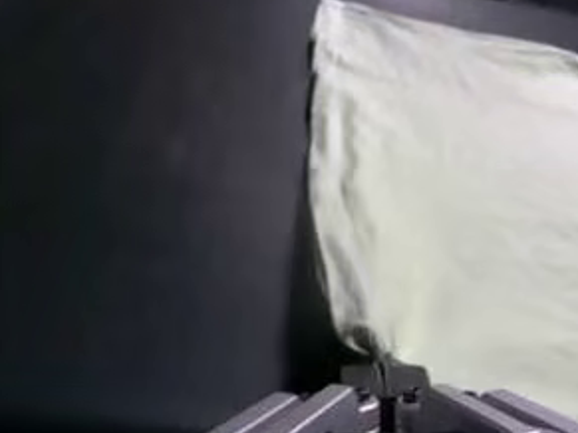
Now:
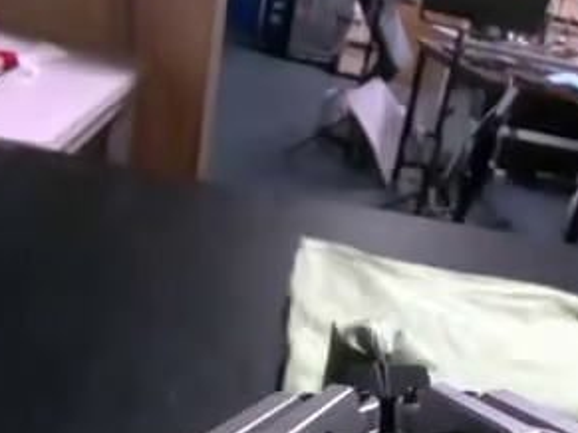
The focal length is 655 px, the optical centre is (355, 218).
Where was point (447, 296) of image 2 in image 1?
[460, 50]
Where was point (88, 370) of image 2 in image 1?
[137, 85]
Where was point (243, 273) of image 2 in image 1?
[267, 22]
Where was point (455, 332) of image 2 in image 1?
[467, 75]
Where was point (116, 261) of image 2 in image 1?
[147, 6]
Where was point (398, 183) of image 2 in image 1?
out of view
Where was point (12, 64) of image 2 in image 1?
out of view
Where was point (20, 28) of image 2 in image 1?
out of view
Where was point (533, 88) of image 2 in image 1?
out of view
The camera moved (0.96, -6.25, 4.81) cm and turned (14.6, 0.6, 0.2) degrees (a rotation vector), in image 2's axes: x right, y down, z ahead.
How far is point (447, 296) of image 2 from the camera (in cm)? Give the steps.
Match in image 1: (460, 50)
Lens distortion: small
Corrected for the turn = (460, 50) rotated by (-14.6, -0.6, -0.2) degrees = (449, 220)
Shift in y = 220 − 296 = -76 px
Pixels from centre = 220 − 218 = 2 px
Depth = (focal length × move down − pixels from centre × move ahead) / shift = (655 × (-6.25) − 2 × 4.81) / (-76) = (-4093.75 − 9.62) / (-76) = -4103.37 / (-76) = 54.0 cm
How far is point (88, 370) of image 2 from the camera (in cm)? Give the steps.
Match in image 1: (137, 85)
Lens distortion: small
Corrected for the turn = (137, 85) rotated by (-14.6, -0.6, -0.2) degrees = (133, 254)
Shift in y = 254 − 370 = -116 px
Pixels from centre = 254 − 218 = 36 px
Depth = (focal length × move down − pixels from centre × move ahead) / shift = (655 × (-6.25) − 36 × 4.81) / (-116) = (-4093.75 − 173.16) / (-116) = -4266.91 / (-116) = 36.8 cm
